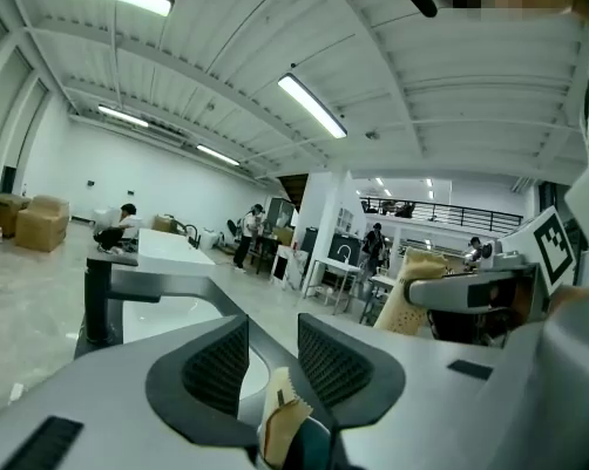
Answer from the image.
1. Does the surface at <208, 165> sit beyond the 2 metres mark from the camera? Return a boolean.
True
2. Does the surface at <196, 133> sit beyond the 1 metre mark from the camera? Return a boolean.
True
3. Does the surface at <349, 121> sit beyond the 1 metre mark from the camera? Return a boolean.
True
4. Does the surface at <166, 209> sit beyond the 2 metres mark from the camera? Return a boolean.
True
